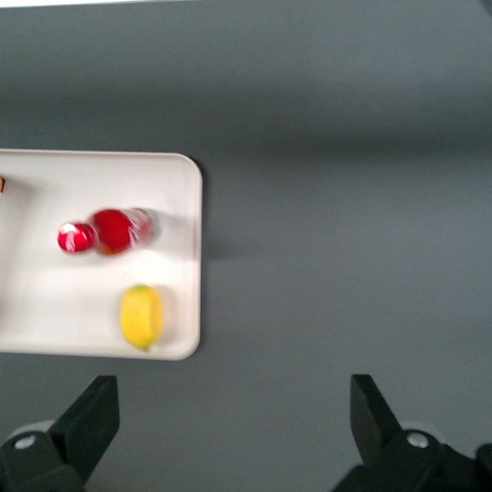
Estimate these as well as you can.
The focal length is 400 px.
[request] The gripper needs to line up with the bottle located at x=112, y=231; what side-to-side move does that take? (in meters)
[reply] left 0.134 m
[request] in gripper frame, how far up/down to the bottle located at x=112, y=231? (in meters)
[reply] up 0.038 m
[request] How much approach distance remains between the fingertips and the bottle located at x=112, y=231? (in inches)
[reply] ~9.6 in
